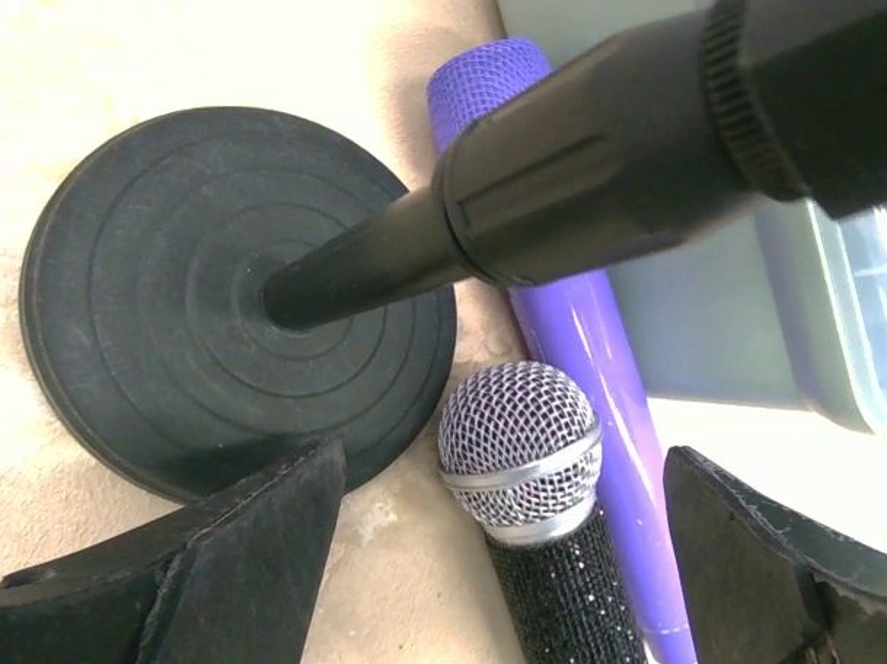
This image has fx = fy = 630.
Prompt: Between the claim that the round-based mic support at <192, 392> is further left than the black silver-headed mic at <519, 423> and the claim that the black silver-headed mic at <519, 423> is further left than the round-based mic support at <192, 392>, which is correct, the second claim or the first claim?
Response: The first claim

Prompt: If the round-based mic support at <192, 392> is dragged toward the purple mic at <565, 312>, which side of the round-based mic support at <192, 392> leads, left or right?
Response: Right

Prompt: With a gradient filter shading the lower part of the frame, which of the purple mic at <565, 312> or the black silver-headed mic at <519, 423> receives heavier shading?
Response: The black silver-headed mic

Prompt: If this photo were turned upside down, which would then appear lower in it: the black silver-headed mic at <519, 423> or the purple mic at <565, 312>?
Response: The purple mic

